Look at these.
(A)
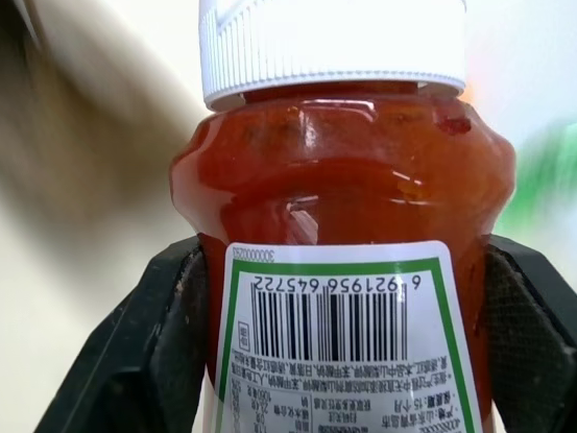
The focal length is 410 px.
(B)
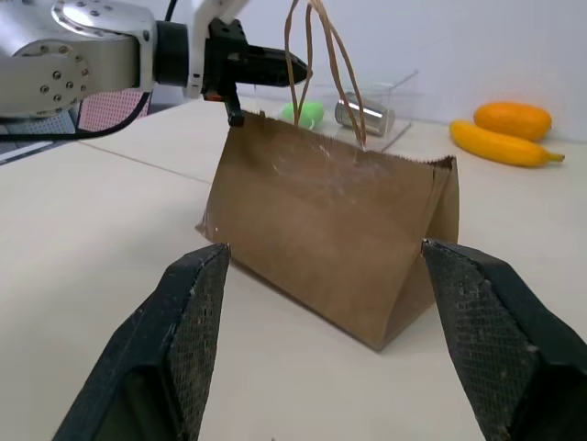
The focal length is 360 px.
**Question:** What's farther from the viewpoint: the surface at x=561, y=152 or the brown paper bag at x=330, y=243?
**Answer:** surface at x=561, y=152

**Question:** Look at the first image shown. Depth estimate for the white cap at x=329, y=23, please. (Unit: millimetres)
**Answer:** 61

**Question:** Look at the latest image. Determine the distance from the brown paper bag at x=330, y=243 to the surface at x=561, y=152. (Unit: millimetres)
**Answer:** 507

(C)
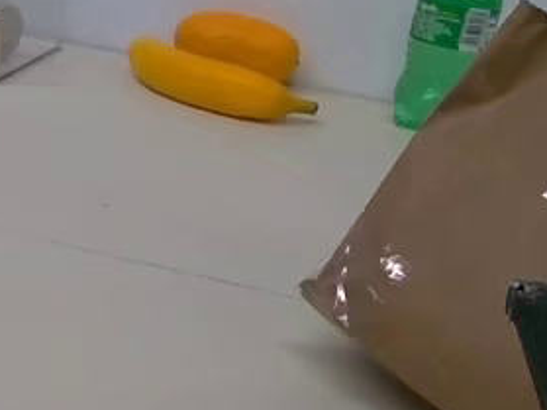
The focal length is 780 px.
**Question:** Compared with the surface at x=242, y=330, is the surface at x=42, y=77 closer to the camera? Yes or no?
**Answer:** no

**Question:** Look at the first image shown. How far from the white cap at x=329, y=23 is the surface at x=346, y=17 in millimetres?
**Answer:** 3

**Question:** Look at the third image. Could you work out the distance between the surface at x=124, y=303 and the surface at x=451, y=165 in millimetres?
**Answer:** 138

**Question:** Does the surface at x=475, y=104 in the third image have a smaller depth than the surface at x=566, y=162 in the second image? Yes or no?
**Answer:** yes

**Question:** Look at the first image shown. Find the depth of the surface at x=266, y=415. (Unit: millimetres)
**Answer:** 68

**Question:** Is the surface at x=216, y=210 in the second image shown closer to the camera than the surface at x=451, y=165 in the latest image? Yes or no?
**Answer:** no

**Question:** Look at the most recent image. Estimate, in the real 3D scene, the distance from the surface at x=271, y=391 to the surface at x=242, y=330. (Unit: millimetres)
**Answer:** 41

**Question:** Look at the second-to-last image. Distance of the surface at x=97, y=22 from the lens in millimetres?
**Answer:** 251

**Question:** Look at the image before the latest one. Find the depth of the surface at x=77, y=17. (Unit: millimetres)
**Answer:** 247

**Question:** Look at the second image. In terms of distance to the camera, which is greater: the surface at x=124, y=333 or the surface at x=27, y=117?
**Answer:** surface at x=27, y=117

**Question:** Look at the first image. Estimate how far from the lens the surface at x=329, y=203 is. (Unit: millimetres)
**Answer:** 64

